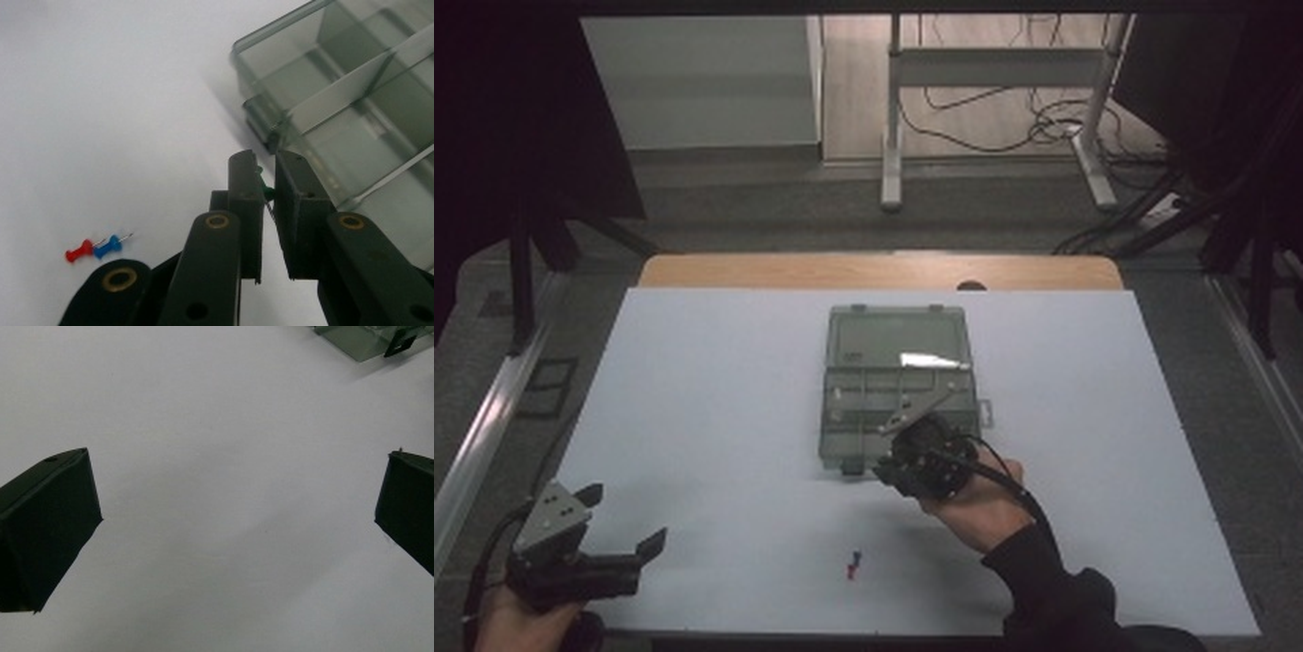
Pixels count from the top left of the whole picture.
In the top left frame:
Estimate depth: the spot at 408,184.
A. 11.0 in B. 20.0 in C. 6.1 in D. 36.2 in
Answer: C
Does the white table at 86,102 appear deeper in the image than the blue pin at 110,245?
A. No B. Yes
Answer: B
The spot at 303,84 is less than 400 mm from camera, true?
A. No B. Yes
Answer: B
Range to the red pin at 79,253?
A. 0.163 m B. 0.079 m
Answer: A
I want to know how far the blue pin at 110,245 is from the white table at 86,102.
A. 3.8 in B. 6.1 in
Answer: A
